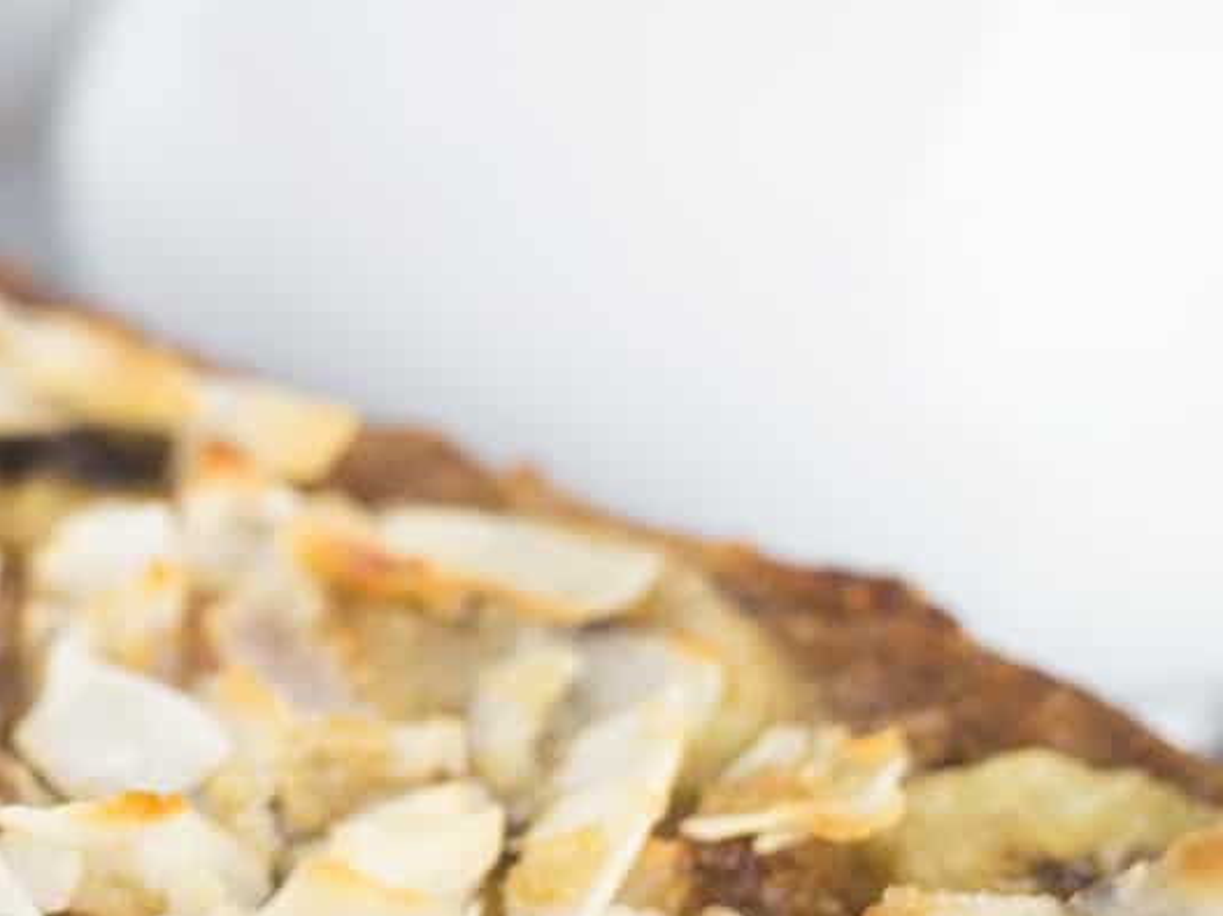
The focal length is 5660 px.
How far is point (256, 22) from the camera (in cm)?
37.7
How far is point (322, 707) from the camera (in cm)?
32.7
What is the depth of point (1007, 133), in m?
0.350
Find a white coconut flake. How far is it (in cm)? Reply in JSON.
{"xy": [117, 728], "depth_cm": 32.2}
